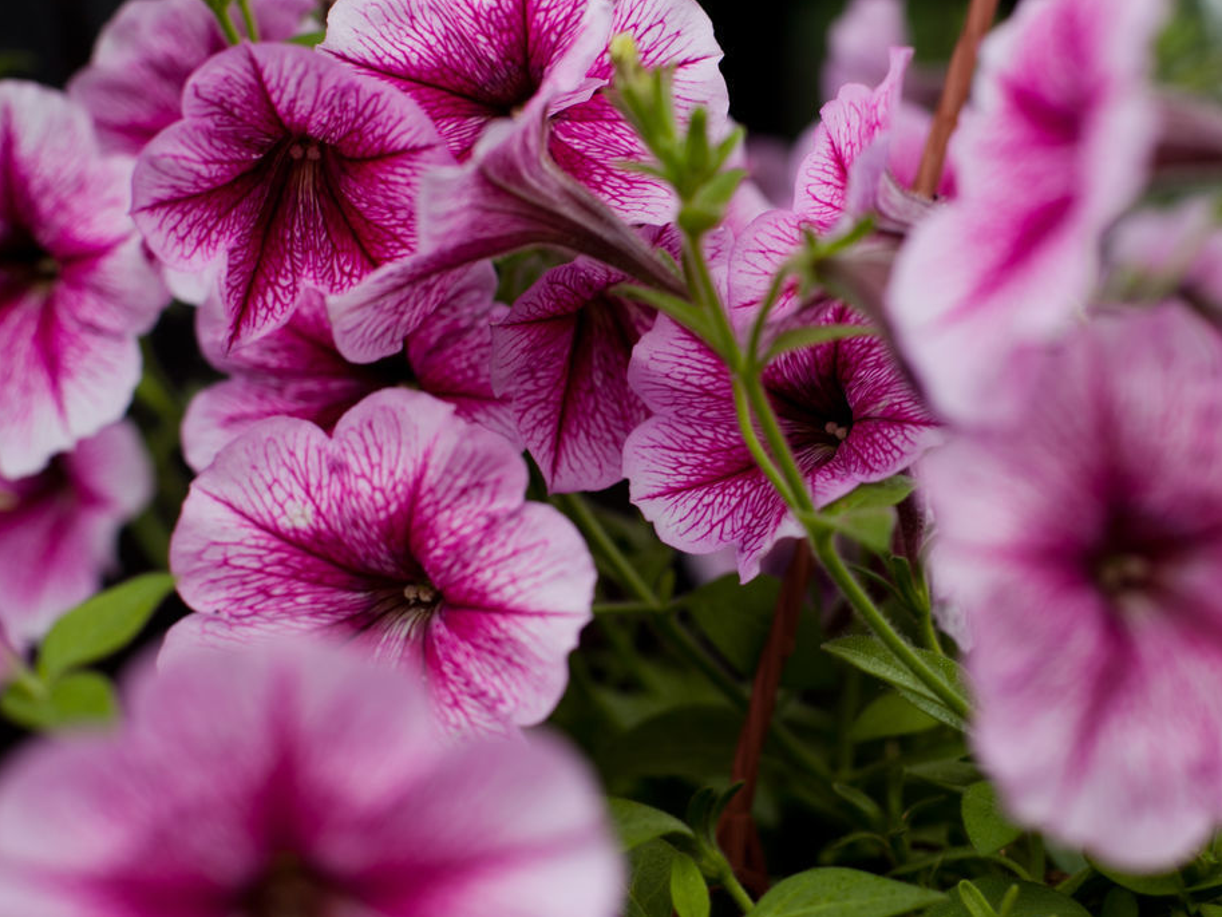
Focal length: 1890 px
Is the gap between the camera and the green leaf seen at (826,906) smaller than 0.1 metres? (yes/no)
no
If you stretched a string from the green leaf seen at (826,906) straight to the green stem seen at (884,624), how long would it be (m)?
0.041
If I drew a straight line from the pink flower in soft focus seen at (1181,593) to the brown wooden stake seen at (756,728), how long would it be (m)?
0.100
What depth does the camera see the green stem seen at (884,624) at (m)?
0.264
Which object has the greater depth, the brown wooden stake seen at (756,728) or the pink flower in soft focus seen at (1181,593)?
brown wooden stake
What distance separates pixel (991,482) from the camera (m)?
0.222
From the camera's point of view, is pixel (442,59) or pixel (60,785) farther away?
pixel (442,59)
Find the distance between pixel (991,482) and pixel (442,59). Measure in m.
0.139
